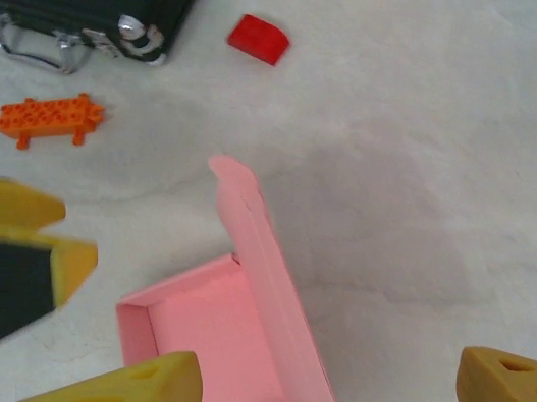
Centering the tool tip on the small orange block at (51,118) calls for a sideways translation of 28 centimetres left.
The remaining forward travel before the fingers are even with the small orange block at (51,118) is 35 centimetres.
